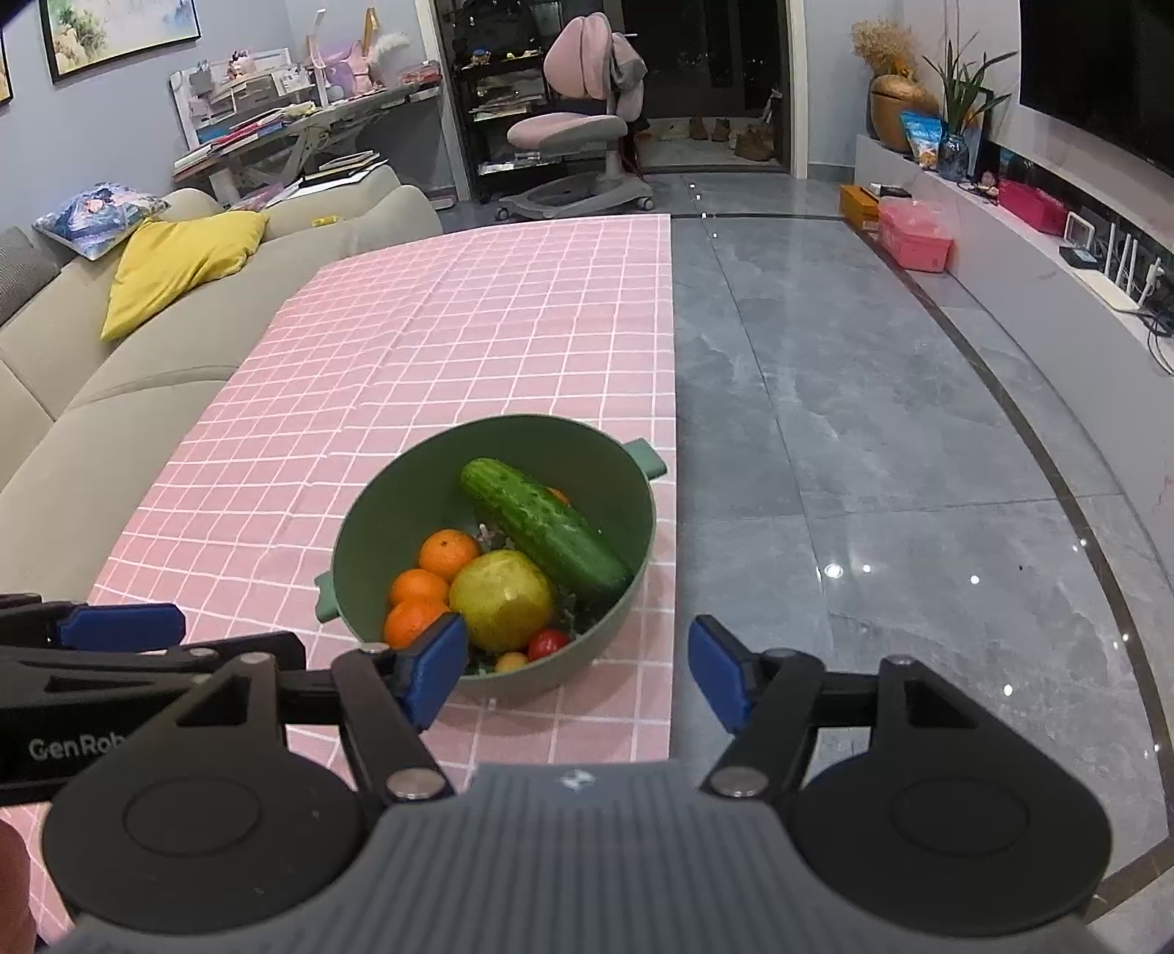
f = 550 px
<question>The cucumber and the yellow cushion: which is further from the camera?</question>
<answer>The yellow cushion.</answer>
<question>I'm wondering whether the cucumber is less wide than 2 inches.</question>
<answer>Yep.</answer>
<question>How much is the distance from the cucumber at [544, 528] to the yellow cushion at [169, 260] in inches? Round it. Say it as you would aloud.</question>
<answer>Fifty-four inches.</answer>
